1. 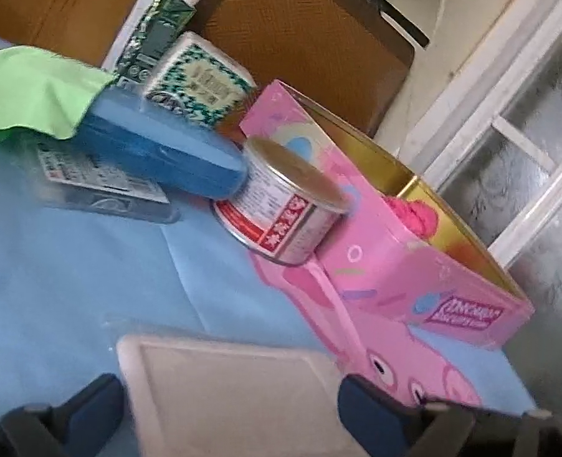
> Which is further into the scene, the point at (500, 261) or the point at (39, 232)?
the point at (500, 261)
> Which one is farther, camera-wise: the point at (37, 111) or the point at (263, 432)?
the point at (37, 111)
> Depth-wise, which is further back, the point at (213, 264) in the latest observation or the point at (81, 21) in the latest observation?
the point at (81, 21) in the latest observation
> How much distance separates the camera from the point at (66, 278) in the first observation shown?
around 175 millimeters
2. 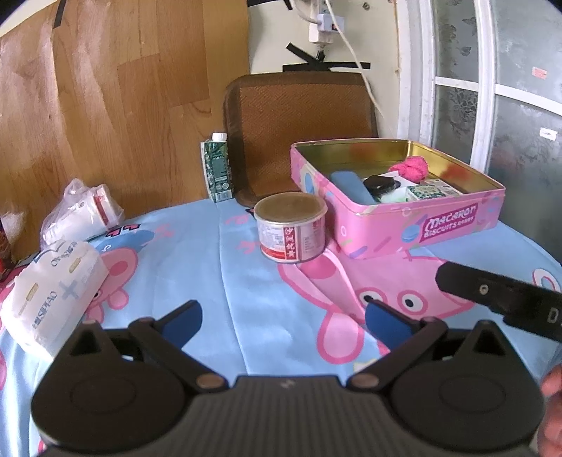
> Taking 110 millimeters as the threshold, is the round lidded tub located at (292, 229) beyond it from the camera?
yes
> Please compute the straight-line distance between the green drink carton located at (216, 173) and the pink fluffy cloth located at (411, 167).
around 371 millimeters
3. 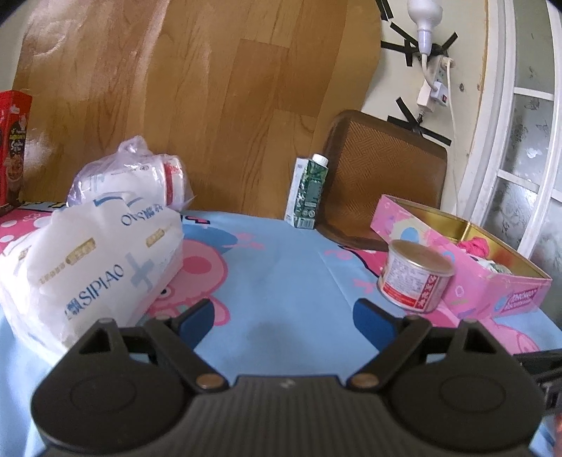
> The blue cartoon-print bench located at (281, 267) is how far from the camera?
around 288 millimeters
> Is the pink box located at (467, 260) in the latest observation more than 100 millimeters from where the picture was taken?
yes
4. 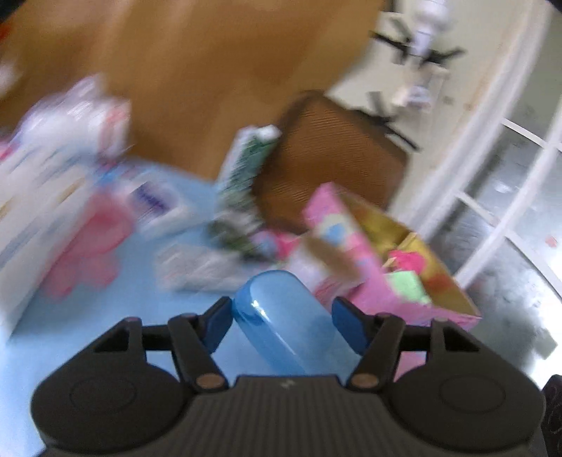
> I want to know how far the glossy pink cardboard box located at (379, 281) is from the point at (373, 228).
around 321 millimeters
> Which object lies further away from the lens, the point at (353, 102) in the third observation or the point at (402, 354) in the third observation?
the point at (353, 102) in the third observation
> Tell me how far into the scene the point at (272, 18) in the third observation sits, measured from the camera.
around 334 millimeters
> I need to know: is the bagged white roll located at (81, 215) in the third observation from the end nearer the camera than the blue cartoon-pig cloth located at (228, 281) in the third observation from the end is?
no
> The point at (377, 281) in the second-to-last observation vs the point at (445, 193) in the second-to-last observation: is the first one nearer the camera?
yes
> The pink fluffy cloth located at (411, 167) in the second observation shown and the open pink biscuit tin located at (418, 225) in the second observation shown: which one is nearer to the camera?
the open pink biscuit tin
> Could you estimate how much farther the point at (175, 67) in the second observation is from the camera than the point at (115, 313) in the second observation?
around 143 millimeters
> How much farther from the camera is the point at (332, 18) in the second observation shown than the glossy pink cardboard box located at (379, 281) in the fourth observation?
77 millimeters
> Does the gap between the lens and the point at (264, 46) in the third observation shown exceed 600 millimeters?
no
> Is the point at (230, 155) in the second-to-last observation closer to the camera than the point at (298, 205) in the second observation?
no
